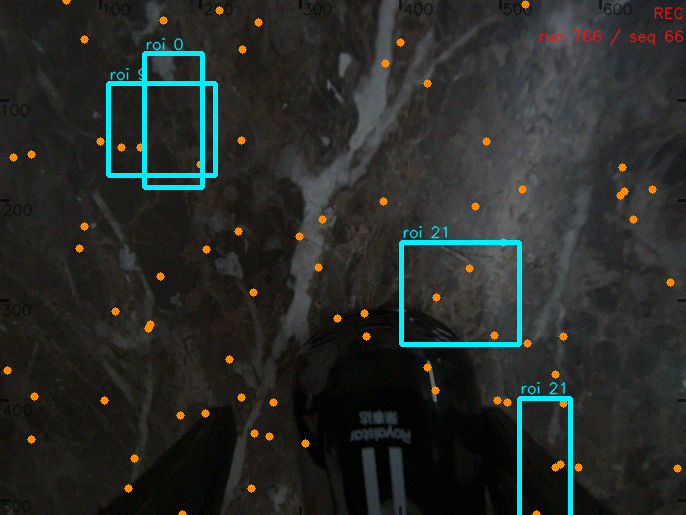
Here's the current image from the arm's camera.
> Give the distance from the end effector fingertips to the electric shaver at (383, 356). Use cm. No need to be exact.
Approx. 3 centimetres.
